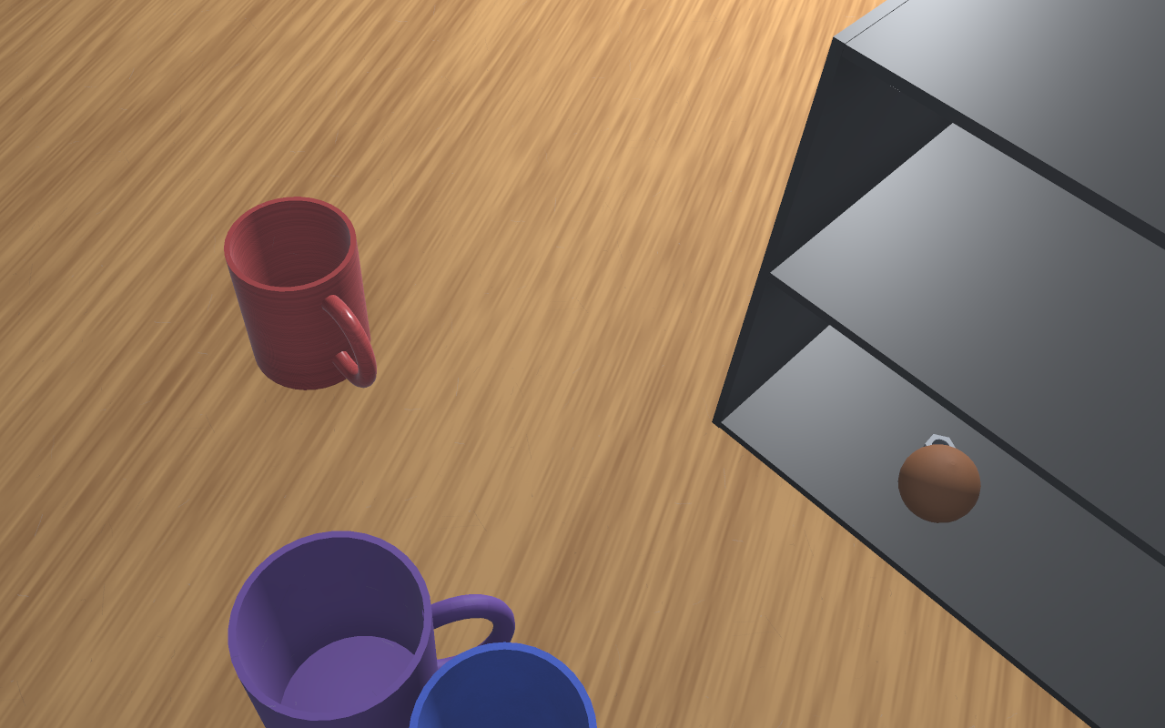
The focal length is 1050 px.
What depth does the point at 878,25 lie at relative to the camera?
16.09 inches

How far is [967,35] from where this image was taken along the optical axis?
1.342 feet

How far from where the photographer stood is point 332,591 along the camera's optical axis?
475mm

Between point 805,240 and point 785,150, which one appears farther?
point 785,150

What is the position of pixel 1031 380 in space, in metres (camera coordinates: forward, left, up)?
(0.478, -0.205, -0.008)

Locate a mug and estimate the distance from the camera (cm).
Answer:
(308, 312), 55.6 cm

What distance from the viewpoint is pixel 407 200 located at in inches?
27.84

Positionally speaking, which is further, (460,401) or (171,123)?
(171,123)

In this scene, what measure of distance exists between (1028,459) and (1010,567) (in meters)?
0.141

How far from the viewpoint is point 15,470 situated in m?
0.565

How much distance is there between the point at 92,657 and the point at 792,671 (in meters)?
0.346

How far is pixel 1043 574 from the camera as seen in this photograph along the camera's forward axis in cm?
56.7

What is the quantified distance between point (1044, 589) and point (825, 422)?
5.77 inches

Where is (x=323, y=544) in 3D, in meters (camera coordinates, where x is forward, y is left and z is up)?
(0.438, 0.109, -0.076)

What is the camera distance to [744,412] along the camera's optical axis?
61.7 cm

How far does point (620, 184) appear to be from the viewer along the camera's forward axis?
732 millimetres

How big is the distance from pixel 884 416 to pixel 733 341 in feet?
0.334

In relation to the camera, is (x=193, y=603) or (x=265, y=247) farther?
(x=265, y=247)
